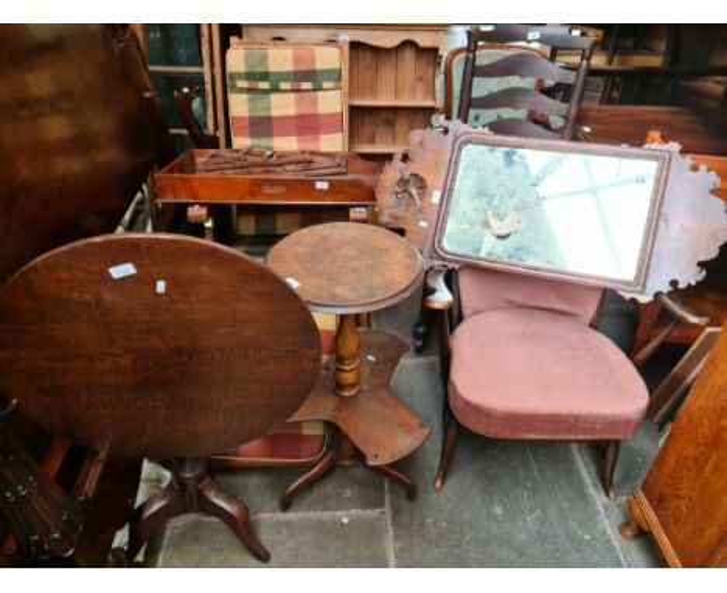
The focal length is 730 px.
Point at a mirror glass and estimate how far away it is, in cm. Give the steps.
Pixel: (553, 208)
Edge pixels: (446, 202), (653, 213)
Size in the image = sqrt((653 - 446)**2 + (213 - 202)**2) = 207 px
Physical size ~ 54.2 cm
Depth = focal length * physical size / size in the image = 730 * 54.2 / 207 = 191.1 cm
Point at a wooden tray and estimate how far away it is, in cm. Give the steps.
Pixel: (264, 185)
Edge pixels: (156, 183), (373, 187)
Size in the image = sqrt((373 - 156)**2 + (187 - 183)**2) = 217 px
Physical size ~ 66.1 cm
Depth = focal length * physical size / size in the image = 730 * 66.1 / 217 = 222.4 cm
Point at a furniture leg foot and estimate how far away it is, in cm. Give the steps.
Pixel: (230, 516)
Edge pixels: (202, 483), (269, 561)
Size in the image = sqrt((269 - 202)**2 + (561 - 483)**2) = 103 px
Physical size ~ 24.8 cm
Depth = focal length * physical size / size in the image = 730 * 24.8 / 103 = 175.8 cm
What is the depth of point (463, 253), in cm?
196.9
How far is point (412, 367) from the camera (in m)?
2.416
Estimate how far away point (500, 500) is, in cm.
195.5
